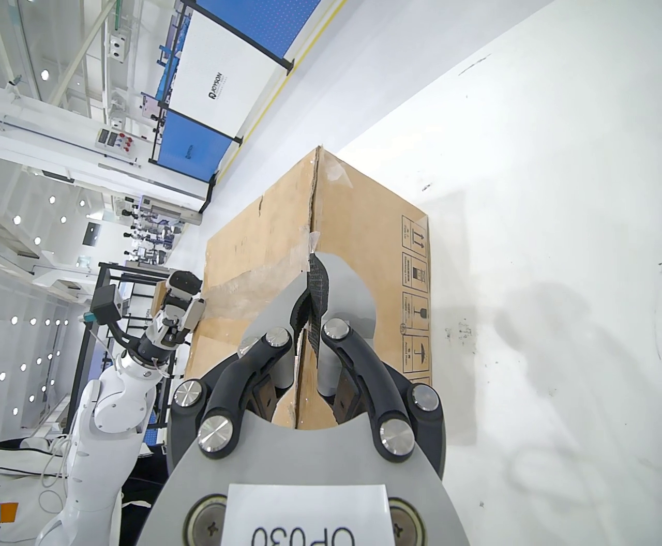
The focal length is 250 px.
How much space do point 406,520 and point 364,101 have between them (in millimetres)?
1748

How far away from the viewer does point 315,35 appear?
7.405 feet

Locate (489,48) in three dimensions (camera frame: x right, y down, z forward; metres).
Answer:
(0.195, -0.241, 0.249)

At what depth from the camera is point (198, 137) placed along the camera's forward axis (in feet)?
11.46

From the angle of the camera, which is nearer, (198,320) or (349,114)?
(198,320)

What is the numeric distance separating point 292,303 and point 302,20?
10.209 ft

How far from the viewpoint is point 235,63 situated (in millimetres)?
2587

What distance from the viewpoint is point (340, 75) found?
1.73 m

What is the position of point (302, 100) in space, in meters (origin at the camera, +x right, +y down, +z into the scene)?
(-0.122, -1.470, 2.171)

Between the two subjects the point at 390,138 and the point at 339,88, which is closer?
the point at 390,138

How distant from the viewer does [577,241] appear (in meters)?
0.17

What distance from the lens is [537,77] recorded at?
207 millimetres

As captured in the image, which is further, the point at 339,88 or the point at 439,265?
the point at 339,88

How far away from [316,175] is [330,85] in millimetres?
2086

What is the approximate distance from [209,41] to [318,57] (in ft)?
3.95

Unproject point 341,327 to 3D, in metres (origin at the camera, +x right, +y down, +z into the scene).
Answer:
(0.008, 0.022, 0.085)

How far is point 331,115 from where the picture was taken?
171.1cm

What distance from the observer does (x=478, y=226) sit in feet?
0.76

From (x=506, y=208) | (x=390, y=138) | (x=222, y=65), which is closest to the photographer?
(x=506, y=208)

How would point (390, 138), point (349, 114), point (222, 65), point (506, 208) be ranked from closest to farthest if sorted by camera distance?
point (506, 208)
point (390, 138)
point (349, 114)
point (222, 65)

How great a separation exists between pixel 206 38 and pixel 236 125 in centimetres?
109.6

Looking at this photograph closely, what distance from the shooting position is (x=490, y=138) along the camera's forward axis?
0.24 metres

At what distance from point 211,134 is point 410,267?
402.0cm
